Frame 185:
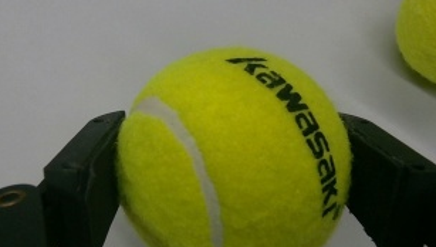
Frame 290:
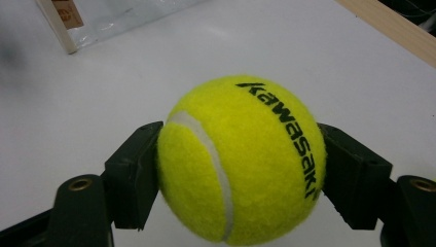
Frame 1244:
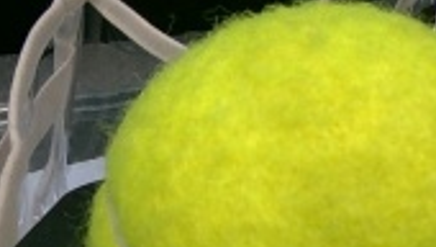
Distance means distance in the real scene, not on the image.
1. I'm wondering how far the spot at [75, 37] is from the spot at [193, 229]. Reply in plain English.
0.220 m
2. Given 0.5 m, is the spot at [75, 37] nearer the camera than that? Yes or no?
yes
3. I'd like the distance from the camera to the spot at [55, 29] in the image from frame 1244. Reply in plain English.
About 0.228 m.
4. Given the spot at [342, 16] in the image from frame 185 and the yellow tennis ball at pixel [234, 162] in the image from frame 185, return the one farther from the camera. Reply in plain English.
The spot at [342, 16] in the image from frame 185, by depth.
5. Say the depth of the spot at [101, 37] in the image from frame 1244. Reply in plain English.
It's about 0.270 m away.
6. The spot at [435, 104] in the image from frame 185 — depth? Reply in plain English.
The camera is 0.157 m from the spot at [435, 104] in the image from frame 185.
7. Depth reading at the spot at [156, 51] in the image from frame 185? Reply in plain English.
Roughly 0.166 m.
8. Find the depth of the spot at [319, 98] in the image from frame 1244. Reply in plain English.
I'd estimate 0.046 m.
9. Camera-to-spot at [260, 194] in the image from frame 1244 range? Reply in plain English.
Its depth is about 0.044 m.
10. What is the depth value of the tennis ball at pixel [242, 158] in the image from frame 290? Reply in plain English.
0.052 m or so.
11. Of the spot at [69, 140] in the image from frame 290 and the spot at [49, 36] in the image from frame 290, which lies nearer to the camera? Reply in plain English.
Pretty sure it's the spot at [69, 140] in the image from frame 290.
